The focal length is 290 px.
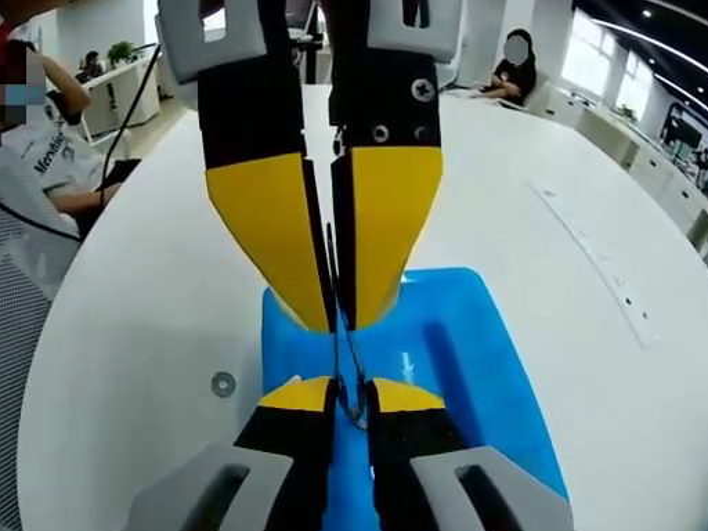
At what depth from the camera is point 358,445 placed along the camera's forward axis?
138 millimetres

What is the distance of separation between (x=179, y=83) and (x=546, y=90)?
4.344 meters

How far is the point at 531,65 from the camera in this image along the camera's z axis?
1444mm

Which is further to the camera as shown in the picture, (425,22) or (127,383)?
(127,383)

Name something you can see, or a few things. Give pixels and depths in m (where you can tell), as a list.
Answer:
- thin tweezers (346, 356)
- blue container (463, 367): 0.165 m
- table (119, 324): 0.168 m
- washer (224, 382): 0.157 m

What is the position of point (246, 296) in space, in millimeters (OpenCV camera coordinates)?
(-78, 23, 202)

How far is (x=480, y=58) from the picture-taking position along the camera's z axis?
319.4 cm

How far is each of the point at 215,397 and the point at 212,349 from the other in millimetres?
34

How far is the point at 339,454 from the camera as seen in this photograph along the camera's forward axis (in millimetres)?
134

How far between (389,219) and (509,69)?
2386 millimetres

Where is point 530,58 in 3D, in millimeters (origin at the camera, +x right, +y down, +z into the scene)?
(1264, -1449, 1410)

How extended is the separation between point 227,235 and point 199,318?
3.42 inches

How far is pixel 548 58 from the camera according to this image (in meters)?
2.732

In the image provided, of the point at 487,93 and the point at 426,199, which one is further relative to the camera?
the point at 487,93

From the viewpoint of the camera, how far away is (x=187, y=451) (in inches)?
4.82

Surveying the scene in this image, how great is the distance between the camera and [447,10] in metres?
0.048

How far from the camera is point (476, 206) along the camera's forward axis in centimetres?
30.7

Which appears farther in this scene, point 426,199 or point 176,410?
point 176,410
